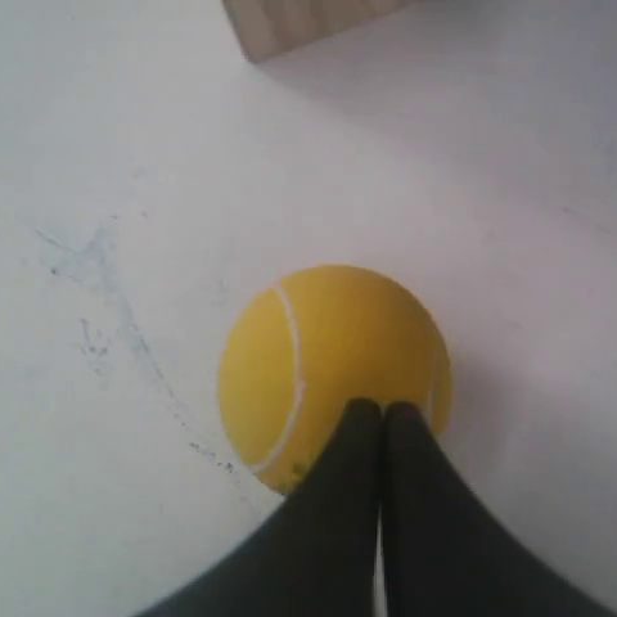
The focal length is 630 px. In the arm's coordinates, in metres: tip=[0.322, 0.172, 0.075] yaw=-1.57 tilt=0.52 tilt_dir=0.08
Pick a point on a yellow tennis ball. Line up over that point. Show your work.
Yellow tennis ball: pixel (334, 334)
Spot straight below the gripper: (386, 427)
Offset right in the image ≈ -0.009 m
Offset up in the image ≈ 0.022 m
Image right, in the arm's axes = (cos(yaw), sin(yaw)) = (cos(-1.57), sin(-1.57)) = (0.001, -1.000)
Image up, in the arm's axes = (-sin(yaw), cos(yaw)) = (1.000, 0.001)
Move = offset right * image right + offset up * image up = -0.009 * (0.001, -1.000) + 0.022 * (1.000, 0.001) = (0.022, 0.009) m
Goal = tip + move = (0.322, 0.172) + (0.022, 0.009) = (0.344, 0.181) m
Length of the move = sqrt(0.022^2 + 0.009^2) = 0.024 m
Lined up before moving (within 0.02 m)? 0.024 >= 0.02, so no
